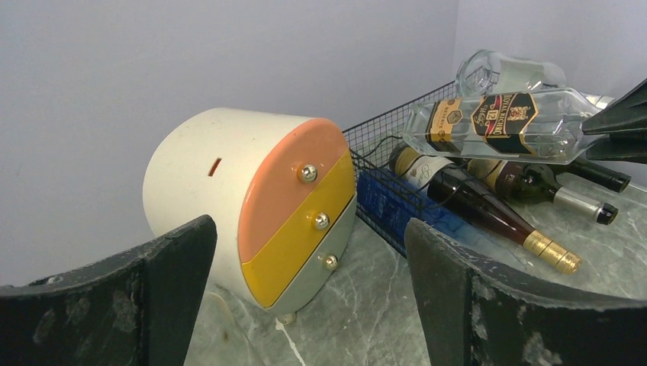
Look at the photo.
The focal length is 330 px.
Prompt: Which way to the wine bottle at pixel 496,126 from the tool tip, left or right? Answer in JSON.
Response: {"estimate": "right"}

Prompt: Depth of the wine bottle at pixel 496,126 from the viewer, in cm? Answer in JSON.
Response: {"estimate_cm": 35.7}

